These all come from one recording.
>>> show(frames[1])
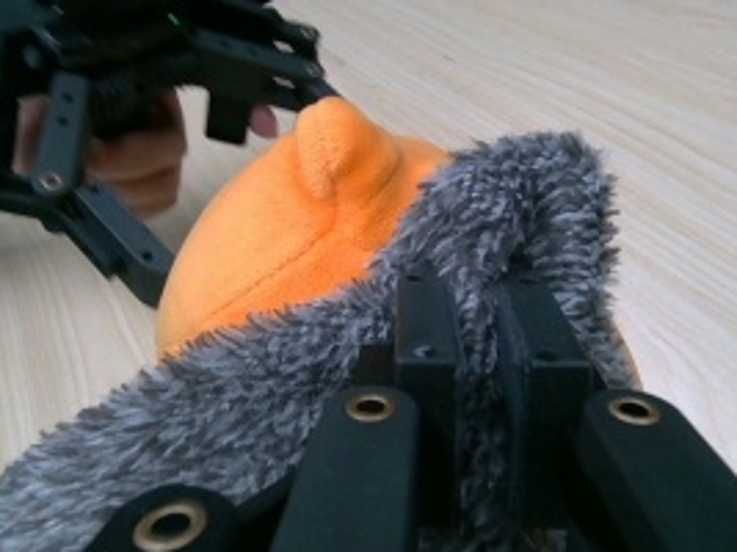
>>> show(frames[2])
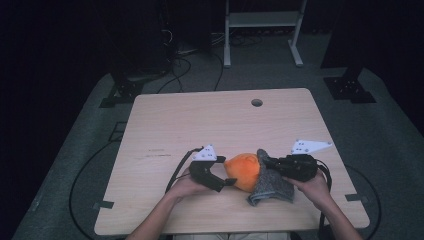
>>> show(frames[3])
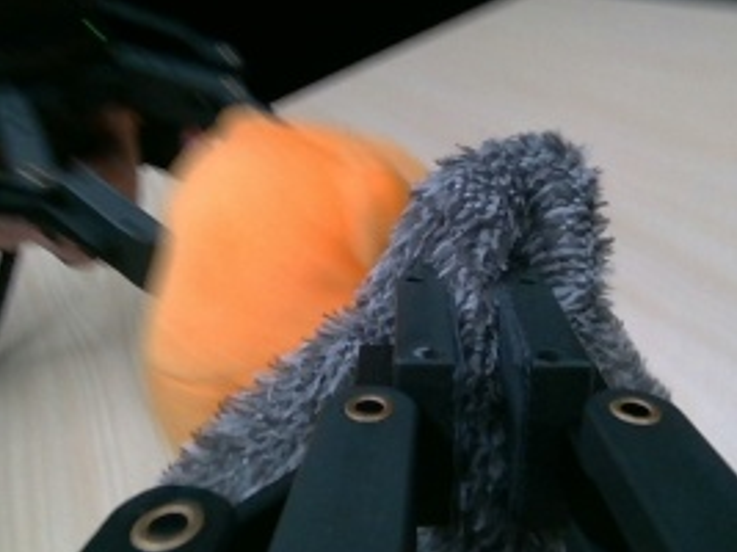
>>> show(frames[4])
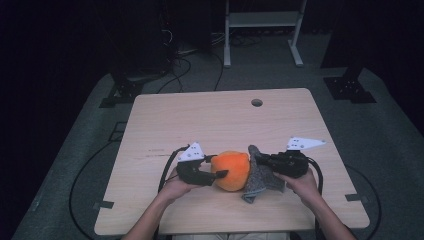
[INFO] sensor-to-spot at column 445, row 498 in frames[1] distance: 7.7 centimeters
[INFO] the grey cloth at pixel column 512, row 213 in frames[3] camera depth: 11.5 centimeters
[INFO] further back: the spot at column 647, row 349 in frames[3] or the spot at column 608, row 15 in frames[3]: the spot at column 608, row 15 in frames[3]
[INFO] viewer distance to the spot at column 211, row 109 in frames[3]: 22.2 centimeters
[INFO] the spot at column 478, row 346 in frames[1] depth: 9.2 centimeters
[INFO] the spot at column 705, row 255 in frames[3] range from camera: 26.8 centimeters
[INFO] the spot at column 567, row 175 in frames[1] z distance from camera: 12.7 centimeters
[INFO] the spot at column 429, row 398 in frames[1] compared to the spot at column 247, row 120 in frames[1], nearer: the spot at column 429, row 398 in frames[1]
